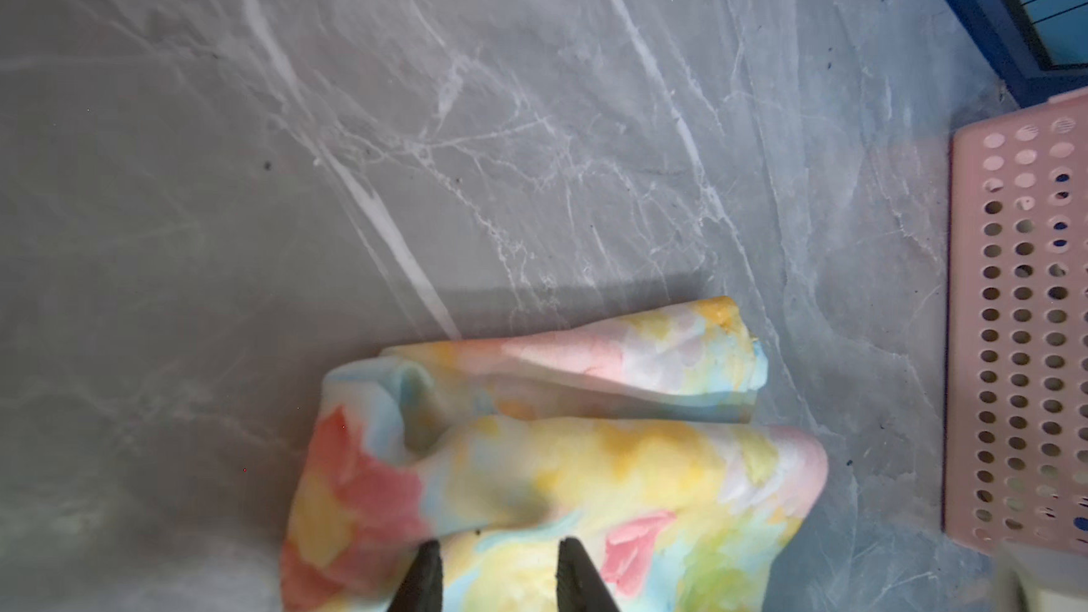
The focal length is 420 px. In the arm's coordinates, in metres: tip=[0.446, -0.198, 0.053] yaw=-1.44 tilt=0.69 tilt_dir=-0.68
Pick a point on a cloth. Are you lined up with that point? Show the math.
Cloth: at (503, 446)
Going straight down, the gripper lands at: (489, 546)
Gap right in the image ≈ 0.004 m
Gap up in the image ≈ 0.023 m
Image right, in the arm's axes = (cos(yaw), sin(yaw)) = (cos(-1.44), sin(-1.44)) = (0.130, -0.991)
Image up, in the arm's axes = (-sin(yaw), cos(yaw)) = (0.991, 0.130)
Move = gap right · image right + gap up · image up = 0.004 · (0.130, -0.991) + 0.023 · (0.991, 0.130) = (0.023, -0.001) m
Target = tip + move = (0.446, -0.198) + (0.023, -0.001) = (0.469, -0.199) m
Distance to move = √(0.023² + (-0.001)²) = 0.023 m
Lined up (within 0.02 m)? 0.023 ≥ 0.02, so no
